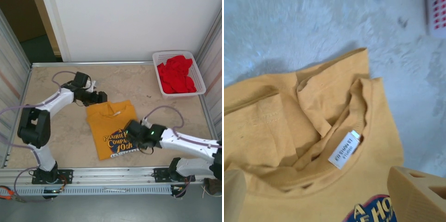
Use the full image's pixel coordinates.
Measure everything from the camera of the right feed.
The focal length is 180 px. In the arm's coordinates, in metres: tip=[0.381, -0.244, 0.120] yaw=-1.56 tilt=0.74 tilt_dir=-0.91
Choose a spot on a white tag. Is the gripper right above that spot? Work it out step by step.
White tag: at (344, 150)
Where the gripper would land: (257, 144)
Error right in the picture ≈ 0.088 m
Error up in the picture ≈ -0.014 m
Picture right, in the arm's axes = (cos(yaw), sin(yaw)) = (cos(-1.56), sin(-1.56)) = (0.011, -1.000)
Picture up, in the arm's axes = (-sin(yaw), cos(yaw)) = (1.000, 0.011)
Move = error right * picture right + error up * picture up = 0.088 * (0.011, -1.000) + (-0.014) * (1.000, 0.011) = (-0.013, -0.088) m
New position = tip + move = (0.381, -0.244) + (-0.013, -0.088) = (0.368, -0.332) m
Length of the move = sqrt((-0.013)^2 + (-0.088)^2) = 0.089 m
Lined up (within 0.02 m)? 0.089 >= 0.02, so no
